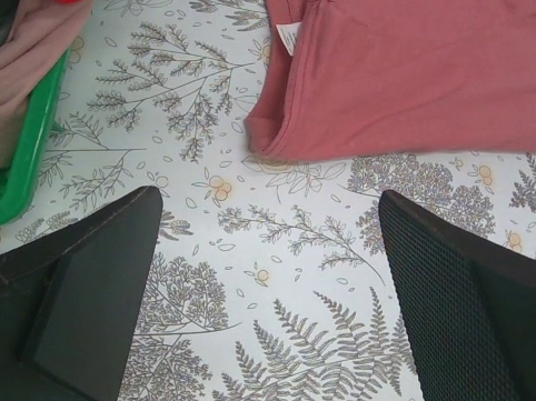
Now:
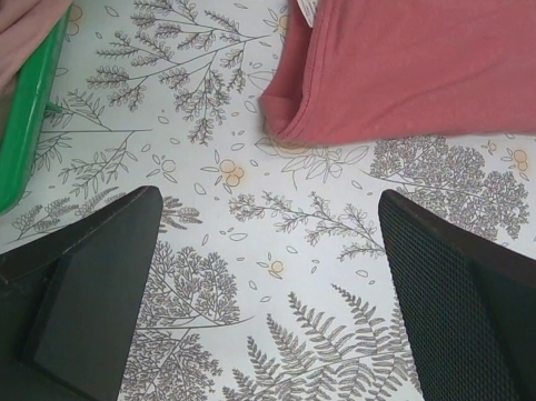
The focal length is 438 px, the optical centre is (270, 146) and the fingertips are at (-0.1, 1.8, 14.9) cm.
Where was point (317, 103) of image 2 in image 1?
[298, 123]
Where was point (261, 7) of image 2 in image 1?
[246, 38]
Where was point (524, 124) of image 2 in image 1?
[486, 142]
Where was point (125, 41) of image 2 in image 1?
[122, 68]
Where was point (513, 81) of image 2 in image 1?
[475, 103]
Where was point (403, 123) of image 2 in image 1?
[376, 141]
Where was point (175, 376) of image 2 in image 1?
[167, 380]
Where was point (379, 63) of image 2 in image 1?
[354, 87]
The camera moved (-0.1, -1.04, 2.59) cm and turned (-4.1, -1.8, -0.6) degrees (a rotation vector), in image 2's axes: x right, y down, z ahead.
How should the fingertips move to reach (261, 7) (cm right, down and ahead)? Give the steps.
In image 1: (246, 38)
Lens distortion: small
Without the rotation = (246, 38) rotated by (4.1, 1.8, 0.6) degrees = (261, 4)
Shift in y = 4 - 7 = -3 px, too small to triangulate
Depth by eye ≈ 29.7 cm
Right of the camera = (x - centre x) * depth / focal length = (261 - 270) * 29.7 / 438 = -0.6 cm
Down from the camera = (y - centre y) * depth / focal length = (7 - 146) * 29.7 / 438 = -9.4 cm
Offset = (right, down, depth) - fingertips = (-0.6, -9.4, 29.7) - (-0.1, 1.8, 14.9) = (-0.5, -11.2, 14.8) cm
Is that point where the fingertips would close? no
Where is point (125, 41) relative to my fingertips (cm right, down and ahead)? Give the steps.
In image 1: (122, 68)
Lens distortion: small
Without the rotation = (122, 68) rotated by (4.1, 1.8, 0.6) degrees = (136, 35)
Shift in x = 136 - 125 = 11 px
Pixels from centre = 136 - 270 = -134 px
Depth = (focal length * move right - pixels from centre * move ahead) / shift = (438 * (-0.1) - (-134) * 2.59) / 11 = (-43.8 - (-347.06)) / 11 = 303.26 / 11 = 27.6 cm
Right of the camera = (x - centre x) * depth / focal length = (125 - 270) * 27.6 / 438 = -9.1 cm
Down from the camera = (y - centre y) * depth / focal length = (41 - 146) * 27.6 / 438 = -6.6 cm
Offset = (right, down, depth) - fingertips = (-9.1, -6.6, 27.6) - (-0.1, 1.8, 14.9) = (-9.0, -8.4, 12.7) cm
Is that point where the fingertips would close? no
